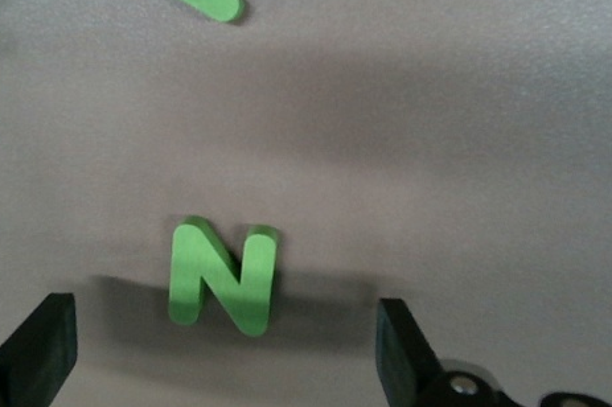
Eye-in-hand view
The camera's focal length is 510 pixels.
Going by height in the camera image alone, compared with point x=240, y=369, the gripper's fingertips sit higher.
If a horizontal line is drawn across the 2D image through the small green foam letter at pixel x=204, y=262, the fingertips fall below it.
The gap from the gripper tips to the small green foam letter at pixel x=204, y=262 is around 3.0 cm.
